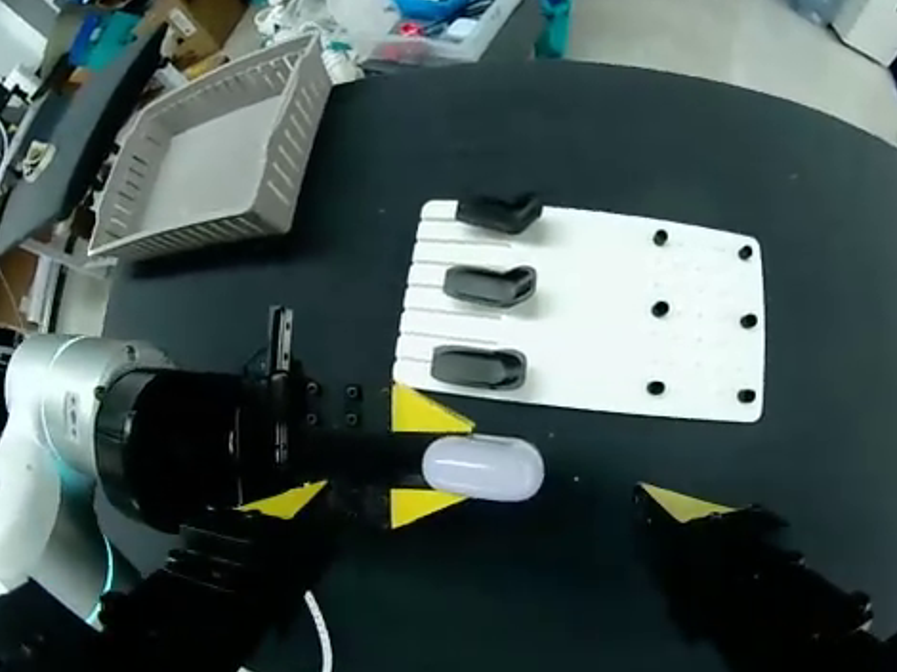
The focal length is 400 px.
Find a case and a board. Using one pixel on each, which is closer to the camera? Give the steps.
Case: at (481, 470), depth ≈ 15.0 cm
Board: at (630, 321), depth ≈ 29.6 cm
Compare the depths: 15.0 < 29.6
Closer to the camera: case
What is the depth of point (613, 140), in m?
0.332
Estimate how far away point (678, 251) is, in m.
0.299
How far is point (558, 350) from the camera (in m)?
0.301
